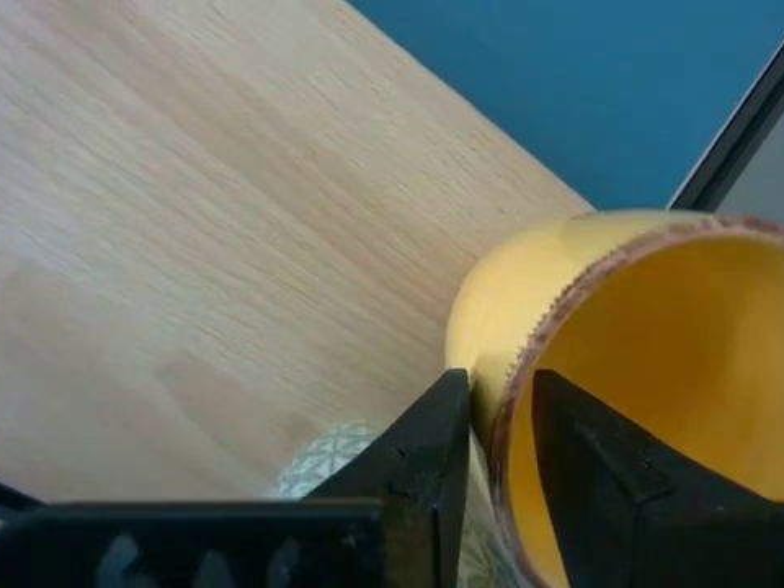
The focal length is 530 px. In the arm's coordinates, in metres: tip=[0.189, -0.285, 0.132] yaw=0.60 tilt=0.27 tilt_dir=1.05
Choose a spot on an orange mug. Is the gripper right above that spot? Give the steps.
Orange mug: pixel (694, 311)
Spot straight below the gripper: (424, 298)
Error right in the image ~ 0.062 m
Error up in the image ~ 0.007 m (as if seen from straight overhead; perspective puts the point's pixel below the landing spot)
Image right, in the arm's axes = (cos(yaw), sin(yaw)) = (cos(0.60), sin(0.60)) = (0.825, 0.565)
Image up, in the arm's axes = (-sin(yaw), cos(yaw)) = (-0.565, 0.825)
Move = error right * image right + error up * image up = 0.062 * (0.825, 0.565) + 0.007 * (-0.565, 0.825) = (0.047, 0.041) m
Target = tip + move = (0.189, -0.285) + (0.047, 0.041) = (0.236, -0.244) m
Length of the move = sqrt(0.047**2 + 0.041**2) = 0.062 m
Lined up (within 0.02 m)? 0.062 >= 0.02, so no
